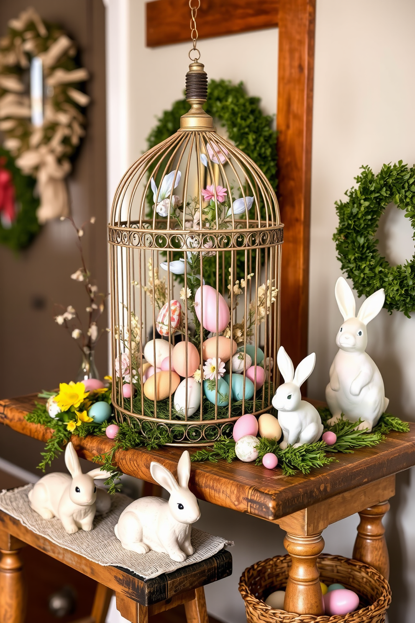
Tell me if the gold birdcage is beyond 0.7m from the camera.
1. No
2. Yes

2.

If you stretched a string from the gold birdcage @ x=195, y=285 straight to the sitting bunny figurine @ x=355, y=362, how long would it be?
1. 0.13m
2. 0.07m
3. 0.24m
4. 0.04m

3.

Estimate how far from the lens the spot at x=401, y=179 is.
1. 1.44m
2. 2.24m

1.

